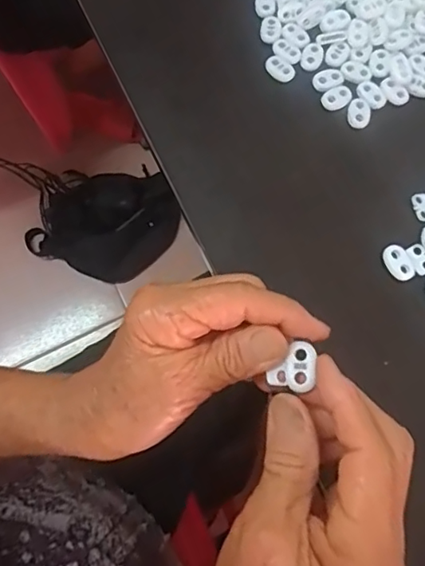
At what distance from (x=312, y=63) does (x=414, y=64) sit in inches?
2.85

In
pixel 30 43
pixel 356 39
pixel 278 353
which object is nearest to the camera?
pixel 278 353

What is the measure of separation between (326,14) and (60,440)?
1.055 feet

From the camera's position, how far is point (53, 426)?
0.904 feet

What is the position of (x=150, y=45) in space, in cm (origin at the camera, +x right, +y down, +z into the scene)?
(-7.7, -29.4, 61.5)

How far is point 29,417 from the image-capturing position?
0.282m

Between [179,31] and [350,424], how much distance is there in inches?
20.36

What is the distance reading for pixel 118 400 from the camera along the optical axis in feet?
0.830

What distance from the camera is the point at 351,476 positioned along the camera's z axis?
0.223m

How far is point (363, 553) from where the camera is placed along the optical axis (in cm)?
21.4

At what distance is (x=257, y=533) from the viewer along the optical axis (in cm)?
22.8

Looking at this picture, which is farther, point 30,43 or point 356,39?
point 30,43

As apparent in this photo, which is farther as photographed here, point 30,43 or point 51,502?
point 30,43

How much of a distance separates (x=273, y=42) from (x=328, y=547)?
30.5cm

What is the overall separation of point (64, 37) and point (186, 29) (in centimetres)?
34.5

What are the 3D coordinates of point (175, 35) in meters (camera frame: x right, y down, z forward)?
(-0.046, -0.299, 0.598)

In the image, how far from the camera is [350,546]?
216mm

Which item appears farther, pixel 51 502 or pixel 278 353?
pixel 51 502

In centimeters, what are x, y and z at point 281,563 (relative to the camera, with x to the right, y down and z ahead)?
(2.6, 10.2, 22.2)

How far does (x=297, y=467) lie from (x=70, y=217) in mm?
938

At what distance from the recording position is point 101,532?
1.211ft

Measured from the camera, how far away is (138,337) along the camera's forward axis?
0.245 meters

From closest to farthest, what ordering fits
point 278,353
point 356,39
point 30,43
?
point 278,353 < point 356,39 < point 30,43
